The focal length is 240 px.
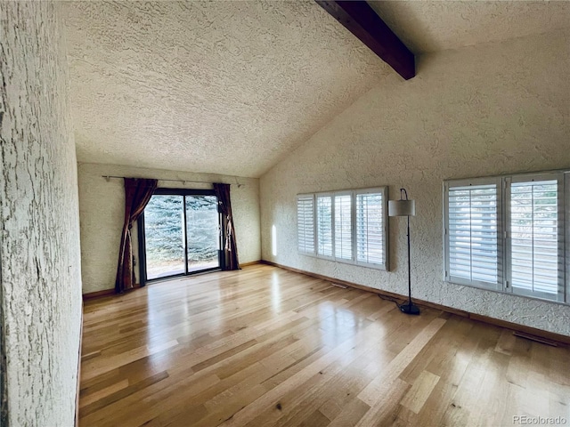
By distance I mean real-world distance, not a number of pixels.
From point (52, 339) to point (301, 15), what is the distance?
3.06 m

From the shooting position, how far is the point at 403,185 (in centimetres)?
358

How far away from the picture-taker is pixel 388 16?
2619mm

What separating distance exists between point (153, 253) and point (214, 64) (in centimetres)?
371

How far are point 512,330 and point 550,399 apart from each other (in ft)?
3.60

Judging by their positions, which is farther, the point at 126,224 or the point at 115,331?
the point at 126,224

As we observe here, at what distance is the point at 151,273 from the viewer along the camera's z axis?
486cm

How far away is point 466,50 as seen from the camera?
2963 mm

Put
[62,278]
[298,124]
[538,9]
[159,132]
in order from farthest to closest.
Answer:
[298,124]
[159,132]
[538,9]
[62,278]

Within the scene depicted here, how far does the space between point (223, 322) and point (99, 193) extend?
3.17 m

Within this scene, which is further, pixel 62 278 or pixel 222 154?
pixel 222 154

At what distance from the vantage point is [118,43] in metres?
2.26

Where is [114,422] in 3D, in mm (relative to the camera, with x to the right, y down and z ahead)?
(-1162, 1429, 1661)

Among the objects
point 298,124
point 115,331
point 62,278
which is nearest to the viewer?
point 62,278

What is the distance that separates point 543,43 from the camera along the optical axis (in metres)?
2.50

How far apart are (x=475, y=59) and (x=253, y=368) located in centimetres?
417

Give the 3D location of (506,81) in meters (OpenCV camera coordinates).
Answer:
(2.47, -1.48, 2.72)

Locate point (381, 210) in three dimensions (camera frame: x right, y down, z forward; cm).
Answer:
(150, -5, 379)

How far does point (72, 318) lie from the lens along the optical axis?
170 centimetres

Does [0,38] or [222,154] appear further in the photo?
[222,154]

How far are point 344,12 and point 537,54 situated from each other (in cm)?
212

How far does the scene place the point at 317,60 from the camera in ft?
9.89

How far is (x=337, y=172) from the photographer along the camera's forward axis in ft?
14.4
